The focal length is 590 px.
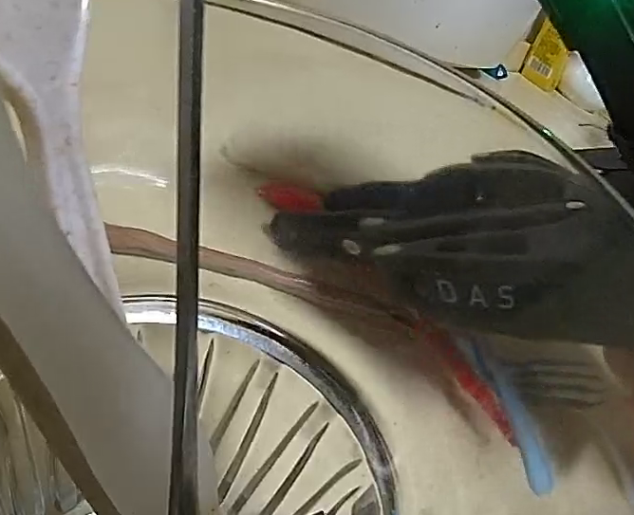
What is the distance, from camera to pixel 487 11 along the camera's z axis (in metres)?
0.435

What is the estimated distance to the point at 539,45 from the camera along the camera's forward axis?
26.18 inches

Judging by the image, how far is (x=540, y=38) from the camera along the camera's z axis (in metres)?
0.661

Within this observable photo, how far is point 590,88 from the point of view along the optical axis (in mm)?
696

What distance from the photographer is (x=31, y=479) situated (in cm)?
11.6
